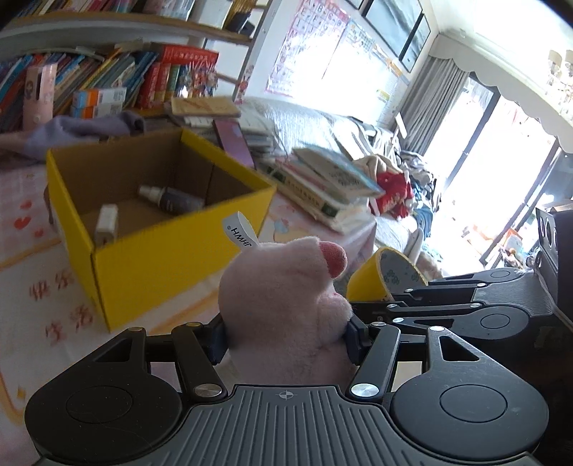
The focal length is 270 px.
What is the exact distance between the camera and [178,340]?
86 mm

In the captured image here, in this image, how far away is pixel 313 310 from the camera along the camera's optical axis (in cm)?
11.3

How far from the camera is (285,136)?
1180 millimetres

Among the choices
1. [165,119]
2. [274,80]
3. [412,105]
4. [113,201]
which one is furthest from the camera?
[412,105]

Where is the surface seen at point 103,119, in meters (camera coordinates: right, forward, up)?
(-0.445, 0.477, 0.309)

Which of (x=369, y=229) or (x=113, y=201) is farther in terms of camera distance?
(x=369, y=229)

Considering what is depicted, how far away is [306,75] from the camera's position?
4.558 ft

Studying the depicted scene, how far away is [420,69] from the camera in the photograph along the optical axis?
2663 mm

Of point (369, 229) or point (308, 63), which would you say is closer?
point (369, 229)

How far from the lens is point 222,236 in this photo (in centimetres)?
30.5

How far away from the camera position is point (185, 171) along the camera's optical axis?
428 millimetres

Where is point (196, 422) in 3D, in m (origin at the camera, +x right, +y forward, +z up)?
(-0.020, 0.048, -0.039)

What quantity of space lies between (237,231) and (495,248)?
13.990 ft

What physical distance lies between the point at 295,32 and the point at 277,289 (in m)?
1.515

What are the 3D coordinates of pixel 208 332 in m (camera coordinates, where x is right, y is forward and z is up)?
(-0.031, 0.098, -0.033)

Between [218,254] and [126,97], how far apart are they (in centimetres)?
64.0

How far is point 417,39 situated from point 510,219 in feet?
8.724

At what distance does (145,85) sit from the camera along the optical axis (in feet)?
1.989

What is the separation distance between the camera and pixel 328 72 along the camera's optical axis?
1516 mm

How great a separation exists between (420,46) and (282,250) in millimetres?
3450

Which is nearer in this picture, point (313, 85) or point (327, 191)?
point (327, 191)

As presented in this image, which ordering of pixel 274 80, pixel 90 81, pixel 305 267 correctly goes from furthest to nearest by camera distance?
pixel 274 80, pixel 90 81, pixel 305 267

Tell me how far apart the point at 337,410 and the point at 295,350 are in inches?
2.27
